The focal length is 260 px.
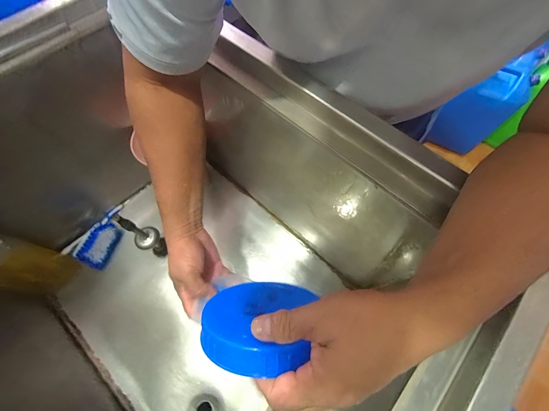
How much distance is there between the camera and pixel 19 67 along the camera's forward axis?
0.374 metres

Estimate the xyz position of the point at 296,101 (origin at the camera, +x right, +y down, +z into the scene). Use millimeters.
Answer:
(30, -141, 347)

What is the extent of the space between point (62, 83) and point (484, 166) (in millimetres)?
633

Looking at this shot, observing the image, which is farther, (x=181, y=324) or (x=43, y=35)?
(x=181, y=324)

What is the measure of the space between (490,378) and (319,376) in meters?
0.135

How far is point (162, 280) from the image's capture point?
618 millimetres

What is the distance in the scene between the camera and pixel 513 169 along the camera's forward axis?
21.0cm

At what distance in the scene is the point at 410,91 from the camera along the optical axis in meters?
0.286

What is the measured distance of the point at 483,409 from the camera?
18.3 centimetres

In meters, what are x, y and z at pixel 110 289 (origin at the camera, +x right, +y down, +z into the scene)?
(-0.395, 0.204, 0.617)

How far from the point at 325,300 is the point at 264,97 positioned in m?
0.270

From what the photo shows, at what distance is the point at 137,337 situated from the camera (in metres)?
0.577

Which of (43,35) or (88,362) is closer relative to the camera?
(43,35)

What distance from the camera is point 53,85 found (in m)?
0.441

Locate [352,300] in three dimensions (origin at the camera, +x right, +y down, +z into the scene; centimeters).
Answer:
(5.5, 6.8, 18.2)

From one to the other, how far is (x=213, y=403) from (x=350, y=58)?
655 mm

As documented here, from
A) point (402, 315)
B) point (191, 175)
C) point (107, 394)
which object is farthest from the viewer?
point (107, 394)

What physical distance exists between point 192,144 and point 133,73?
10.3 centimetres

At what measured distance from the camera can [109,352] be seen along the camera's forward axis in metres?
0.556

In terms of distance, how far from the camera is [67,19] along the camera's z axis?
1.279ft

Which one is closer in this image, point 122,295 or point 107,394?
point 107,394

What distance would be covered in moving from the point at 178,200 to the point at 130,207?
42.9 centimetres

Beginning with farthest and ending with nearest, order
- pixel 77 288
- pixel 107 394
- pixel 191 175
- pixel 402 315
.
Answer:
pixel 77 288
pixel 107 394
pixel 191 175
pixel 402 315
